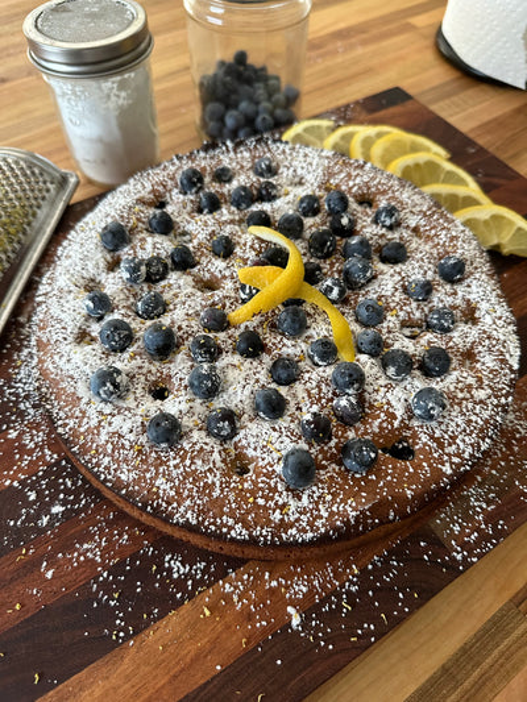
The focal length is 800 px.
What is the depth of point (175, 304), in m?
0.412
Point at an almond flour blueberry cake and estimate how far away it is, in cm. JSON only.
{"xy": [274, 348], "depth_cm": 39.4}
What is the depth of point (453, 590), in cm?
36.9
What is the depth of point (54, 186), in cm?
49.7
